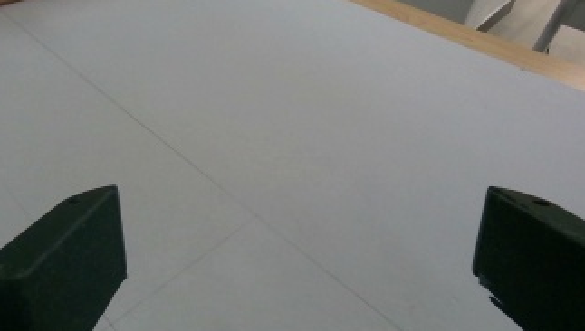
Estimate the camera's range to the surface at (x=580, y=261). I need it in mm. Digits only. 72
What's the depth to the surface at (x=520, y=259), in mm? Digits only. 84
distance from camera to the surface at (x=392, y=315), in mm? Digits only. 188
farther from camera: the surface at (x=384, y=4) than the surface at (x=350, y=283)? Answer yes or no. Yes
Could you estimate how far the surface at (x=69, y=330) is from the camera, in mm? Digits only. 67
